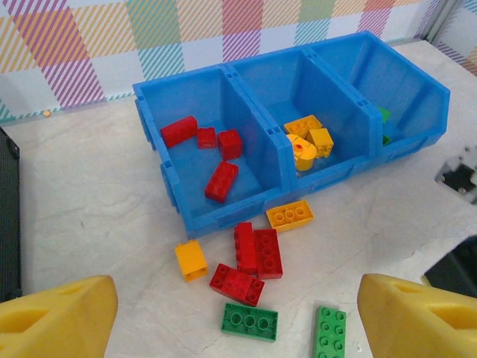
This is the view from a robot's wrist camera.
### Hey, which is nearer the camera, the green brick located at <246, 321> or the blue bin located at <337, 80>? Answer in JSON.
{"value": "green brick"}

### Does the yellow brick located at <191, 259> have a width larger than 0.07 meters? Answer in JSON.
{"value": false}

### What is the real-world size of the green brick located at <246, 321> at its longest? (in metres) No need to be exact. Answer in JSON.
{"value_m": 0.06}

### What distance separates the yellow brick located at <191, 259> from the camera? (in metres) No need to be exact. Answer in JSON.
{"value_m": 0.37}

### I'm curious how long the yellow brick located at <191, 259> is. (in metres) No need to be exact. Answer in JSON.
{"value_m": 0.05}

